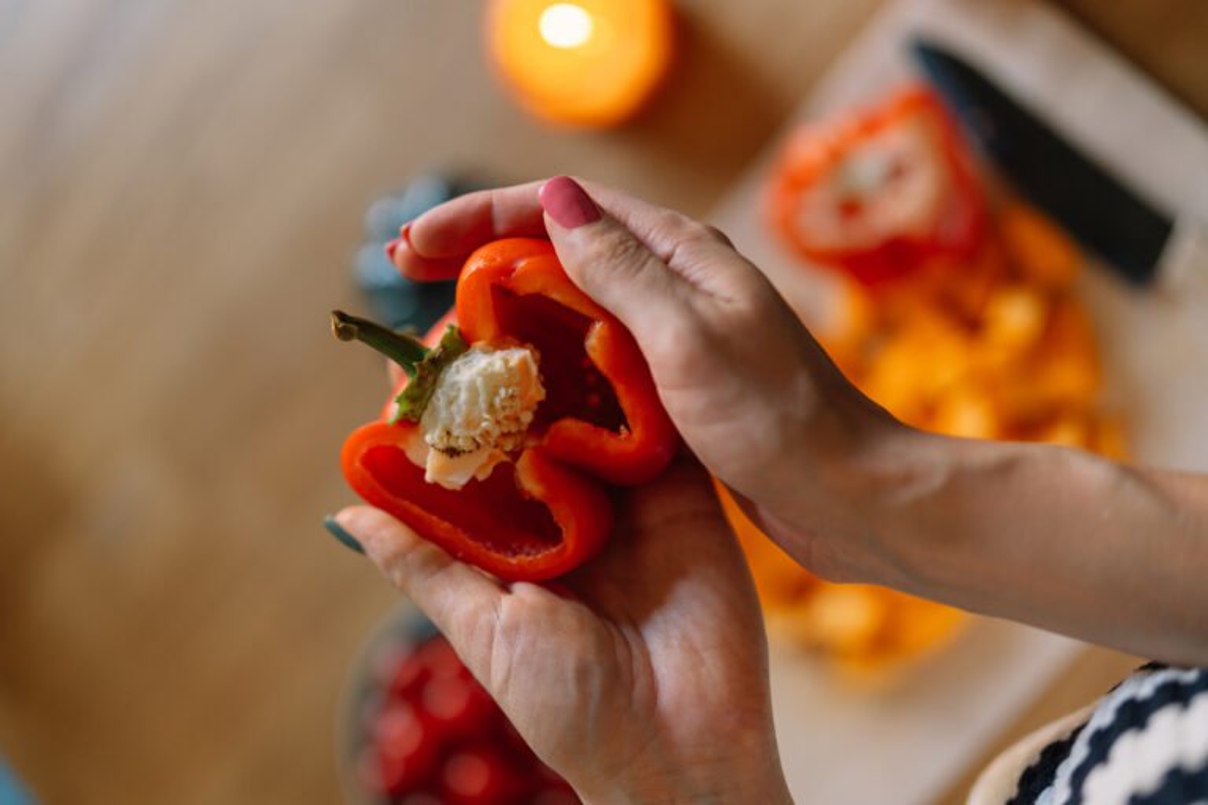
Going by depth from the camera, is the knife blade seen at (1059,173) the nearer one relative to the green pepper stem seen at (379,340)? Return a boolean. False
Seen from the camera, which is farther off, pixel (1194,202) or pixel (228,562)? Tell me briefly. Comparing how far pixel (1194,202) and pixel (228,562) are from the camera, the farther is pixel (228,562).
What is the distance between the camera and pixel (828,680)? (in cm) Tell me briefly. Pixel (828,680) appears at a camera distance of 72.8cm.
